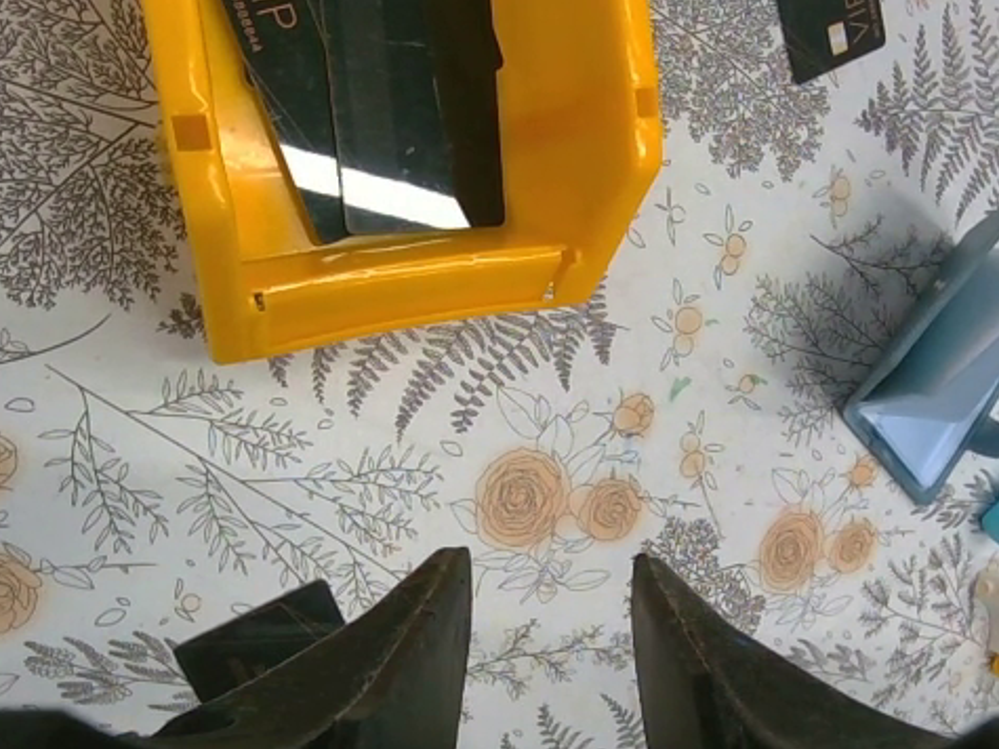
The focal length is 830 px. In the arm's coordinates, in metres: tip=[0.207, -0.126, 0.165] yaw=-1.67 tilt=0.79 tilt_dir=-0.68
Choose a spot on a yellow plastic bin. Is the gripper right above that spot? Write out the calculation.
Yellow plastic bin: at (585, 116)
Where the gripper would land: (336, 429)
Gap right in the image ≈ 0.059 m
Gap up in the image ≈ 0.094 m
Image right, in the arm's axes = (cos(yaw), sin(yaw)) = (cos(-1.67), sin(-1.67)) = (-0.099, -0.995)
Image up, in the arm's axes = (-sin(yaw), cos(yaw)) = (0.995, -0.099)
Move = gap right × image right + gap up × image up = 0.059 × (-0.099, -0.995) + 0.094 × (0.995, -0.099) = (0.088, -0.068) m
Target = tip + move = (0.207, -0.126) + (0.088, -0.068) = (0.295, -0.194) m
Distance to move = √(0.088² + (-0.068)²) = 0.111 m
Lined up (within 0.02 m)? 0.111 ≥ 0.02, so no
